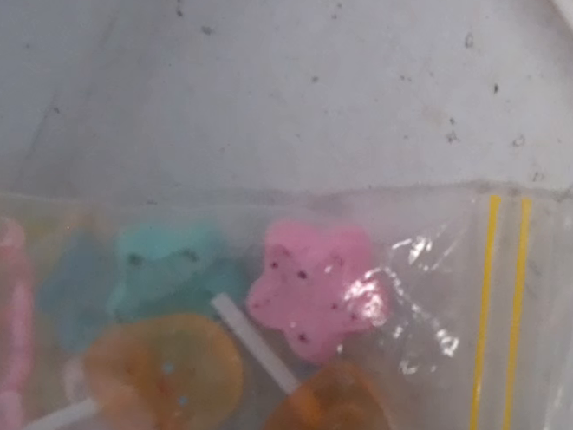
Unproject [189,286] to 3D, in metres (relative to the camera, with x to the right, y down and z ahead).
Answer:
(-0.015, 0.012, 0.111)

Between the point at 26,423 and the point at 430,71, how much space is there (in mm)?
92

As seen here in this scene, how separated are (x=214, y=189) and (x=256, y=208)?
0.011 m

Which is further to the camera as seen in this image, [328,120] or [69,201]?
[69,201]

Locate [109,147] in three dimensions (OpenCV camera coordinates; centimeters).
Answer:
(-3.1, -1.2, 13.2)

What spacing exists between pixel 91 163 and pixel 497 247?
8.2 cm

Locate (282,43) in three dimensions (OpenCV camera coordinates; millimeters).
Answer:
(1, -30, 115)

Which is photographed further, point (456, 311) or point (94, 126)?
point (94, 126)

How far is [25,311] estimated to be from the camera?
0.125 meters

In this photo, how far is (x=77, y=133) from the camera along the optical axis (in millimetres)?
135

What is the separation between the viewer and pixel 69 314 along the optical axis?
12.1 cm

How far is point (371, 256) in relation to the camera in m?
0.106

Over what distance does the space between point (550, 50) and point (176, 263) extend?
2.87 inches

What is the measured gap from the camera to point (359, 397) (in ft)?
0.342

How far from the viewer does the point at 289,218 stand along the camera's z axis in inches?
4.19

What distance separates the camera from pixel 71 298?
4.78 inches

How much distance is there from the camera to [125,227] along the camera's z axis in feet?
0.394

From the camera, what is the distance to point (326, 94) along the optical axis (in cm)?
11.2

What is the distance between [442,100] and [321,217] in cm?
2.9

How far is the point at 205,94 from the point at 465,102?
0.165 ft

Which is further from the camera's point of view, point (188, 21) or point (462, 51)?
point (188, 21)
